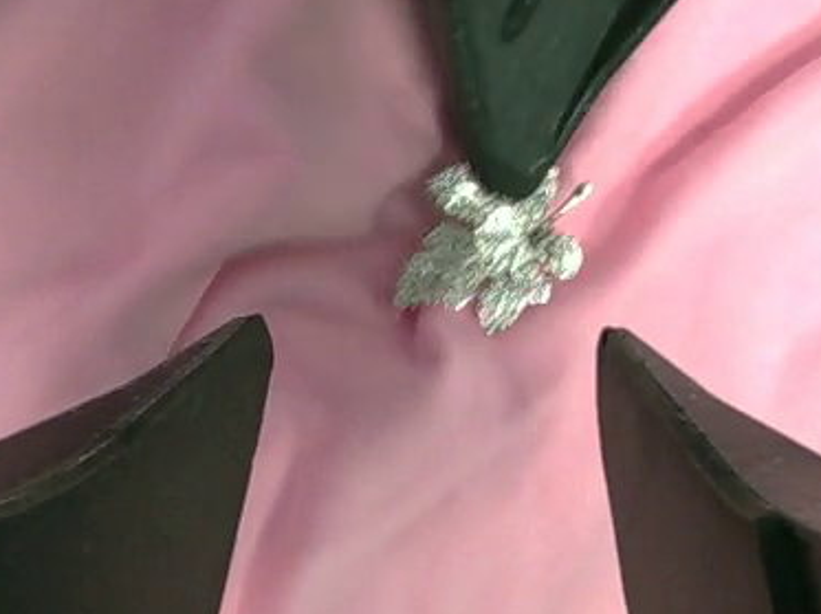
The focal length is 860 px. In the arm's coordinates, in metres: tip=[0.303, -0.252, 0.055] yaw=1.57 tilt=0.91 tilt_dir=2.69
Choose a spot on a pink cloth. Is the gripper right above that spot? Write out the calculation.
Pink cloth: pixel (102, 93)
Going straight down, the gripper lands at: (347, 309)
Offset right in the picture: about -0.047 m
Offset up in the picture: about 0.043 m
Picture right, in the arm's axes = (cos(yaw), sin(yaw)) = (cos(1.57), sin(1.57)) = (0.001, 1.000)
Picture up, in the arm's axes = (-sin(yaw), cos(yaw)) = (-1.000, 0.001)
Move = offset right * picture right + offset up * picture up = -0.047 * (0.001, 1.000) + 0.043 * (-1.000, 0.001) = (-0.043, -0.047) m
Target = tip + move = (0.303, -0.252) + (-0.043, -0.047) = (0.260, -0.299) m
Length of the move = sqrt((-0.043)^2 + (-0.047)^2) = 0.064 m
Lined up (within 0.02 m)? 0.064 >= 0.02, so no
